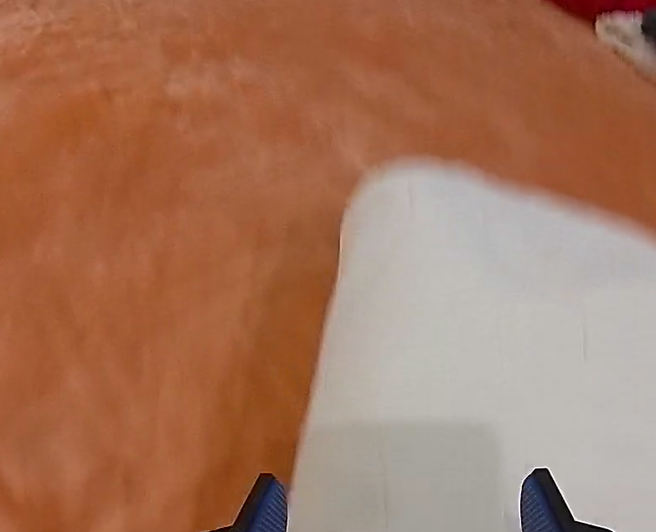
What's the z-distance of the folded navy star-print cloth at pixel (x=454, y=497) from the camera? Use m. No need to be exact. folded navy star-print cloth not visible
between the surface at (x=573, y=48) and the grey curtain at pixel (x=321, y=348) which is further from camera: not in the image
Looking at this photo, what's the depth of the surface at (x=116, y=451)? Use m. No need to be exact. 0.22 metres
At which pixel can you see an orange bed cover, and how far away, in m? (x=69, y=263), 0.28 metres
